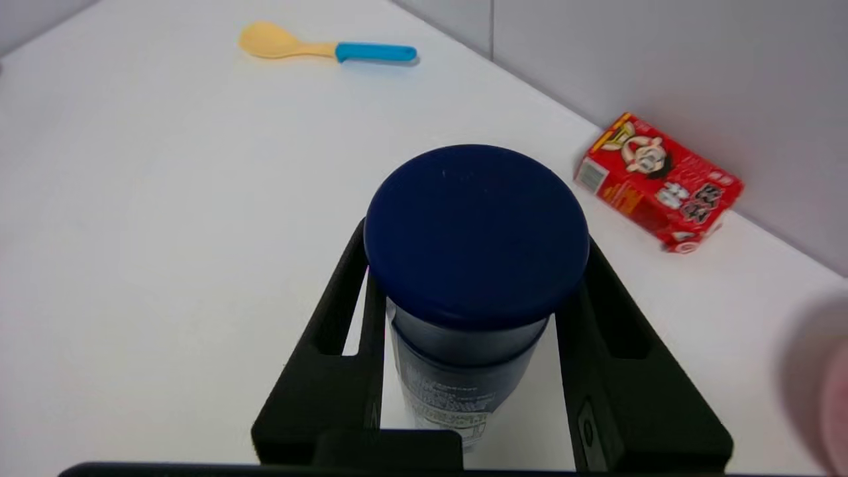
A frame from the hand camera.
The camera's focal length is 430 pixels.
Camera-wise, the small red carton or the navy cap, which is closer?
the navy cap

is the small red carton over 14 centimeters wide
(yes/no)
no

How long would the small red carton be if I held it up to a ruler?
9.6 centimeters

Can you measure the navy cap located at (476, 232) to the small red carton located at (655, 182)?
22.5 centimeters

